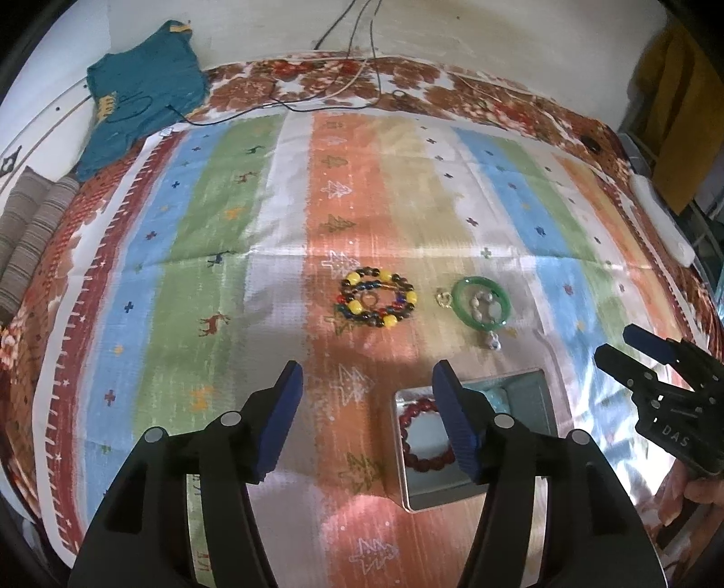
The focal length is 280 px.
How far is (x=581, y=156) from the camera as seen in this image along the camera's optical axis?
2.105 ft

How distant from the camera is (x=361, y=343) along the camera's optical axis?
27.0 cm

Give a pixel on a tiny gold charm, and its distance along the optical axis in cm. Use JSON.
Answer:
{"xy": [445, 297], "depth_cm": 31.1}

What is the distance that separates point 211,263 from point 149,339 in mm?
118

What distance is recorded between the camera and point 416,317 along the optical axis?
29.5 centimetres

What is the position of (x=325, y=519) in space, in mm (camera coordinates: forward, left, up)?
(175, 34, -183)

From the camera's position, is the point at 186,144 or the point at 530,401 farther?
the point at 186,144

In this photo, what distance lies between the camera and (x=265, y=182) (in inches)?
14.65

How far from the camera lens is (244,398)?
0.223 m

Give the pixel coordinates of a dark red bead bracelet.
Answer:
(419, 457)

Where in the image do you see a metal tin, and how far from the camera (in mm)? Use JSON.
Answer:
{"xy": [541, 385], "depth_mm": 203}

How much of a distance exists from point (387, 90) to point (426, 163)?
0.362 metres

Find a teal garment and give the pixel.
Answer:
(140, 95)

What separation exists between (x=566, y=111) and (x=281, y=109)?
1.057m

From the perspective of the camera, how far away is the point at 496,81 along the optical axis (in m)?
0.675

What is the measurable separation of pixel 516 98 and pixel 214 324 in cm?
105.4

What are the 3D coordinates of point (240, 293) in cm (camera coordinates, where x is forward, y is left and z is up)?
(27.8, 13.6, 0.5)

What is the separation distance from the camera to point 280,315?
10.68 inches

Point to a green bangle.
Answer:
(482,301)

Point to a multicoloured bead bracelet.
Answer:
(378, 299)

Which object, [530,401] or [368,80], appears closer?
[530,401]

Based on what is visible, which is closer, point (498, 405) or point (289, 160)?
point (498, 405)

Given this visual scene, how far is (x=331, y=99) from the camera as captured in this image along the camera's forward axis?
0.542 meters
